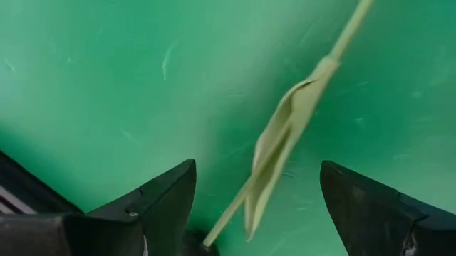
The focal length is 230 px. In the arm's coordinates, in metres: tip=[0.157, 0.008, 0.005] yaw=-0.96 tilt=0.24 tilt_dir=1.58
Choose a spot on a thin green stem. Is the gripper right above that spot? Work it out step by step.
Thin green stem: at (285, 135)
Going straight down, the gripper lands at: (255, 158)
Gap right in the image ≈ 0.015 m
Gap up in the image ≈ 0.015 m
Image right, in the arm's axes = (cos(yaw), sin(yaw)) = (cos(-0.96), sin(-0.96)) = (0.574, -0.819)
Image up, in the arm's axes = (-sin(yaw), cos(yaw)) = (0.819, 0.574)
Move = gap right × image right + gap up × image up = 0.015 × (0.574, -0.819) + 0.015 × (0.819, 0.574) = (0.021, -0.004) m
New position = tip + move = (0.157, 0.008) + (0.021, -0.004) = (0.178, 0.004) m
Length of the move = √(0.021² + (-0.004)²) = 0.021 m
Lined up (within 0.02 m)? 0.021 ≥ 0.02, so no
